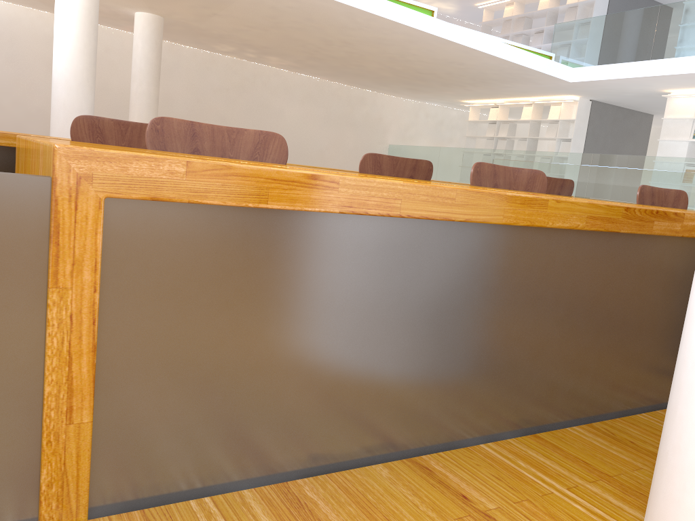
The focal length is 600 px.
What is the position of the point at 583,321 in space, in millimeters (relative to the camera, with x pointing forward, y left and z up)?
(1080, -423, -109)

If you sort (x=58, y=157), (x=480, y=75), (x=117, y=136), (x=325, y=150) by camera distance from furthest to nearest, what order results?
(x=325, y=150) → (x=480, y=75) → (x=117, y=136) → (x=58, y=157)

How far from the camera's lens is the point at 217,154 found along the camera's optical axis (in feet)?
5.26

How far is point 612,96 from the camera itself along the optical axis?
10.3m

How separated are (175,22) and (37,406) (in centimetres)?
998

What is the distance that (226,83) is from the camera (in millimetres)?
11599

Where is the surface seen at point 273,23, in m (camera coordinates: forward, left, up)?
(8.96, 1.10, 3.53)

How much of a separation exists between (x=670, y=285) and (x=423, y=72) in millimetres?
10037

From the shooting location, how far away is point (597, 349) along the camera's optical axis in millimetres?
1118

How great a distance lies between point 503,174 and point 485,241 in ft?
4.49

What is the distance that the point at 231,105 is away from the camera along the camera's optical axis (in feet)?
38.5

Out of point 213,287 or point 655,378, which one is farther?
point 655,378

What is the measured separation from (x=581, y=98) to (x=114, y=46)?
8295 millimetres

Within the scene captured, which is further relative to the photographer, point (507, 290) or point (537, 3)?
point (537, 3)

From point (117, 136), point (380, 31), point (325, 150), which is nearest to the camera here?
point (117, 136)

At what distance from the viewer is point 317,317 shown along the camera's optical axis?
79cm

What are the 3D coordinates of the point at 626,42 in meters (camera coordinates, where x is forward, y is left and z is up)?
(8.73, -4.04, 3.16)

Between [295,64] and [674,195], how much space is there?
9.77 m

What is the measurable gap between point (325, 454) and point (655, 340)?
29.8 inches

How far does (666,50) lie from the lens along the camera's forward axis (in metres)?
8.20

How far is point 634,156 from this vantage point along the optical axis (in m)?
8.58

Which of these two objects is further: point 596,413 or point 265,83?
point 265,83

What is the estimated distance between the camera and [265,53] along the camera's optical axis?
11.0 m
